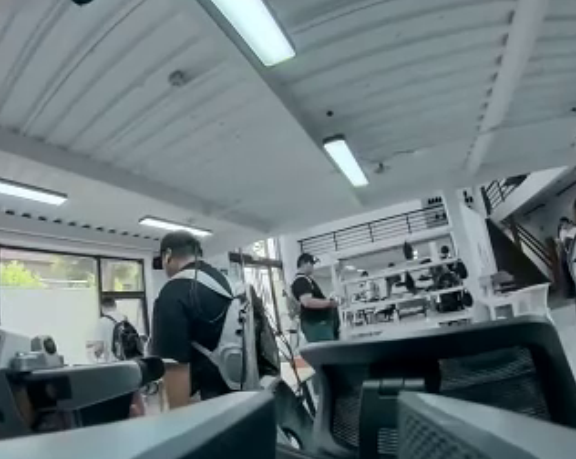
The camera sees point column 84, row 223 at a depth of 396 centimeters.
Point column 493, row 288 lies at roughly 480 centimeters from the camera.
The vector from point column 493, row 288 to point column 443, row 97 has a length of 458 centimeters.
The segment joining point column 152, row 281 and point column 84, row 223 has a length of 175 centimeters.
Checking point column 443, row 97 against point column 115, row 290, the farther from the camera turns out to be point column 115, row 290.
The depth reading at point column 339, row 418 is 31 centimeters.
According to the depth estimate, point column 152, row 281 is 519 centimeters from the camera.
